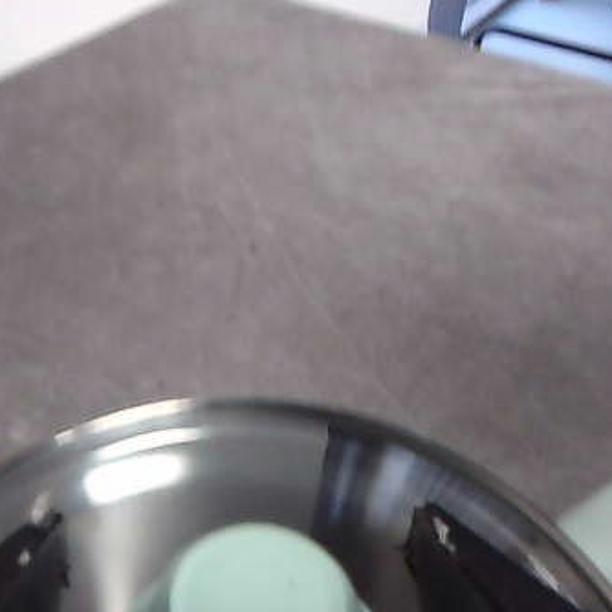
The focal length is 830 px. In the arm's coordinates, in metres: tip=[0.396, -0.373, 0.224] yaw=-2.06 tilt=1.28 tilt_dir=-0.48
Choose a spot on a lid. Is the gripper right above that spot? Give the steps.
Lid: at (145, 479)
Spot straight below the gripper: (246, 558)
Offset right in the image ~ -0.024 m
Offset up in the image ~ 0.061 m
Image right, in the arm's axes = (cos(yaw), sin(yaw)) = (cos(-2.06), sin(-2.06)) = (-0.470, -0.883)
Image up, in the arm's axes = (-sin(yaw), cos(yaw)) = (0.883, -0.470)
Move = offset right * image right + offset up * image up = -0.024 * (-0.470, -0.883) + 0.061 * (0.883, -0.470) = (0.065, -0.007) m
Goal = tip + move = (0.396, -0.373) + (0.065, -0.007) = (0.461, -0.380) m
Length of the move = sqrt(0.065**2 + (-0.007)**2) = 0.065 m
Lined up (within 0.02 m)? 0.065 >= 0.02, so no
